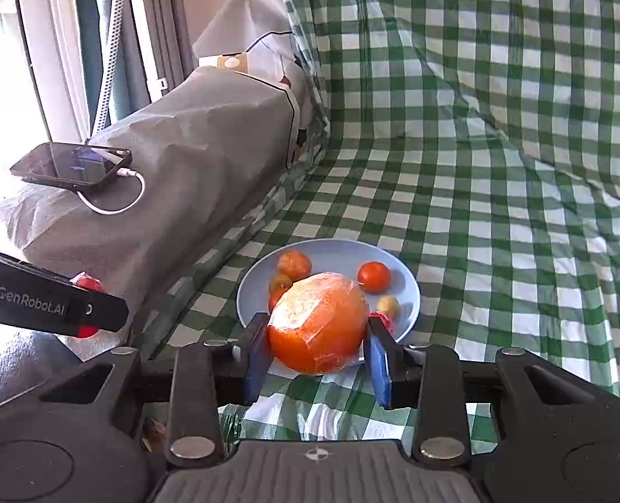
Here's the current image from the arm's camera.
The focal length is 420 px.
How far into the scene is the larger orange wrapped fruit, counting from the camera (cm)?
12.4 cm
